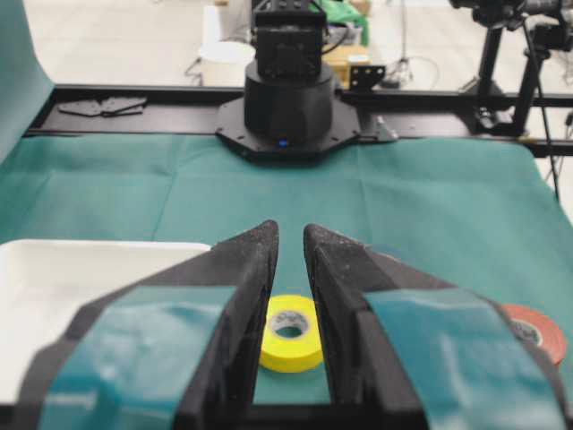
Query: In this picture, how far from the camera is the spot at pixel (80, 234) (mm)? Roughly is fine. Answer in a sentence.
Result: Relative to the camera, the spot at pixel (80, 234) sits at a depth of 615 millimetres.
Query: How far away from the viewer does the spot at pixel (244, 205) sit (mm)? Roughly is fine. Answer in a sentence.
Result: The distance from the camera to the spot at pixel (244, 205) is 658 millimetres.
Query: How far does the camera sit from the spot at pixel (415, 79) (mm)? Roughly is fine. Answer in a sentence.
Result: In this image, the depth of the spot at pixel (415, 79) is roughly 3156 millimetres.
Query: Report the depth value at the spot at pixel (130, 77). Give it in mm. Roughly is fine. Answer in a sentence.
Result: The camera is separated from the spot at pixel (130, 77) by 3199 millimetres.
Query: Find the depth of the spot at pixel (551, 120). Give it in mm. Roughly is fine. Answer in a sentence.
Result: The depth of the spot at pixel (551, 120) is 899 millimetres.
Query: Tell me which of the spot at pixel (358, 263) and the spot at pixel (386, 244) sits nearer to the lens. Answer in a sentence.
Result: Of the two, the spot at pixel (358, 263) and the spot at pixel (386, 244), the one nearest the camera is the spot at pixel (358, 263).
